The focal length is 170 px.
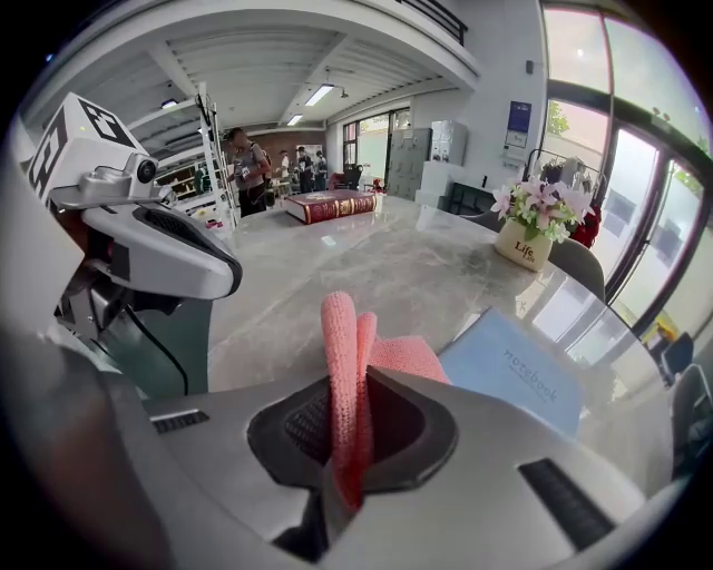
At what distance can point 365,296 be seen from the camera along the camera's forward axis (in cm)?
19.3

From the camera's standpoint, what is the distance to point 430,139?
210.9 centimetres

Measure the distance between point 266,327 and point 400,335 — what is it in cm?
13.1

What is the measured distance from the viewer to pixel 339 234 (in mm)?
336

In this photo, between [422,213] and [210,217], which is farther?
[210,217]

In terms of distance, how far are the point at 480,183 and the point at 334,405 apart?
10.394 ft

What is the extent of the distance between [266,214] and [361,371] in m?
0.552

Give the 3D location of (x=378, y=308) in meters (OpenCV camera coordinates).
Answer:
(0.019, 0.027, 0.178)

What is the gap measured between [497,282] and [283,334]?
30.6 centimetres

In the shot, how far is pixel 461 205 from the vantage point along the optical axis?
235.3 cm

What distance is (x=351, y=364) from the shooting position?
0.083 meters

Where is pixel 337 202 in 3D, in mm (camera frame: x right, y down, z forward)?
(-60, -208, 396)

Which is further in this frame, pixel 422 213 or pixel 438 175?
pixel 438 175

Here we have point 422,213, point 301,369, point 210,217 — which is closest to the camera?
point 301,369

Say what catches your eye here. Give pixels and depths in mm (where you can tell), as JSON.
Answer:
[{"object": "blue notebook", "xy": [524, 372]}, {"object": "folded pink cloth", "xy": [347, 367], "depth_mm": 81}]

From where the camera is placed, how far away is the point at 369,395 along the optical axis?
0.277 feet

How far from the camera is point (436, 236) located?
34.9 cm

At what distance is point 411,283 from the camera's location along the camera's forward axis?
0.216 metres
